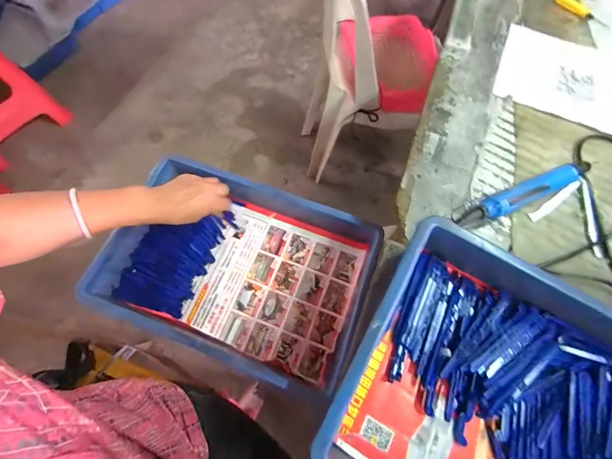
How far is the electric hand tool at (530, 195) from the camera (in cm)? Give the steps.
Edges: (456, 223), (590, 164)
Actual size parallel to the image plane ≈ 21.6 cm
Apparent size = √((590 - 456)² + (223 - 164)²) = 146 px
Focal length ≈ 300 px
Distance = focal length × actual size / apparent size = 300 × 21.6 / 146 = 44.4 cm
